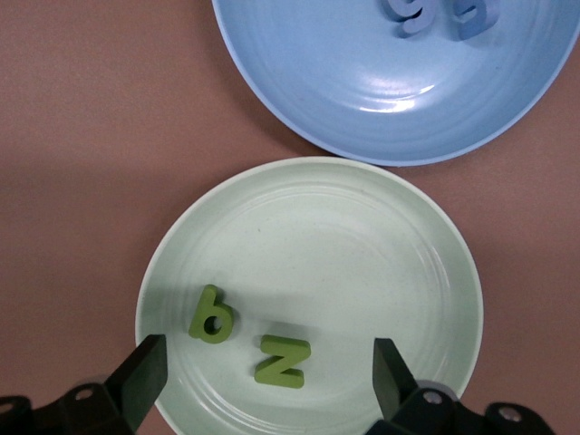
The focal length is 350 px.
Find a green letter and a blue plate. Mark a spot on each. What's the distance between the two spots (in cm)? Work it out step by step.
Green letter: at (275, 371), depth ~ 21.5 cm
Blue plate: at (379, 97), depth ~ 20.3 cm
Difference across the image ~ 17.5 cm
Depth difference = 21.5 - 20.3 = 1.2 cm
Total distance = sqrt(difference across the image**2 + depth difference**2) = sqrt(17.5**2 + 1.2**2) = 17.5 cm
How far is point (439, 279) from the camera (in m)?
0.21
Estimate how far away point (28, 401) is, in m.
0.10
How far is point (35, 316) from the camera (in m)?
0.21
